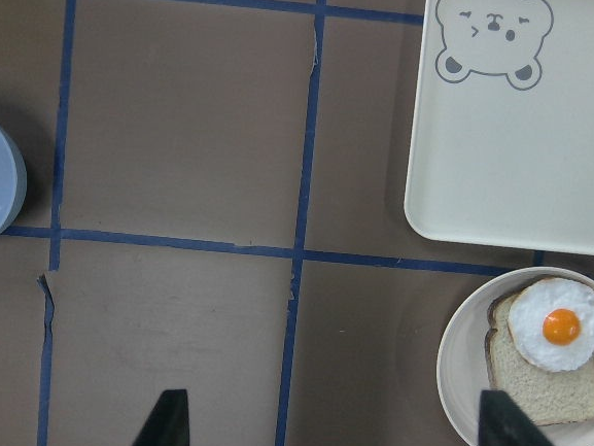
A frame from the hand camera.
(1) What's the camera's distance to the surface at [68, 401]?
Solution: 0.478 meters.
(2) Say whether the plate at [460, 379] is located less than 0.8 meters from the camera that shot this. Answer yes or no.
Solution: Yes.
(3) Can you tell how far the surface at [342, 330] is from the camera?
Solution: 0.480 meters.
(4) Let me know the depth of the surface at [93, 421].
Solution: 0.479 meters.
